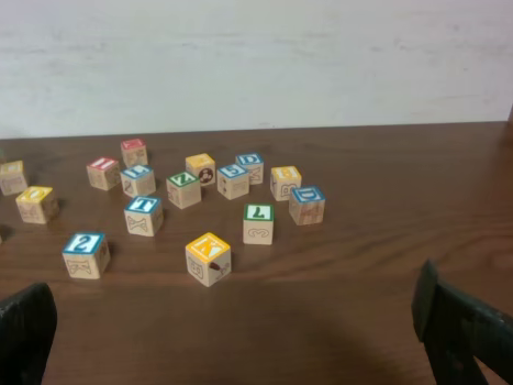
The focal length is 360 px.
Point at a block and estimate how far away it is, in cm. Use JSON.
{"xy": [209, 265], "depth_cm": 30.5}
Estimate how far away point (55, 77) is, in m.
0.557
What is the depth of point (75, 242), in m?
0.325
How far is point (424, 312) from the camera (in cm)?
9.1
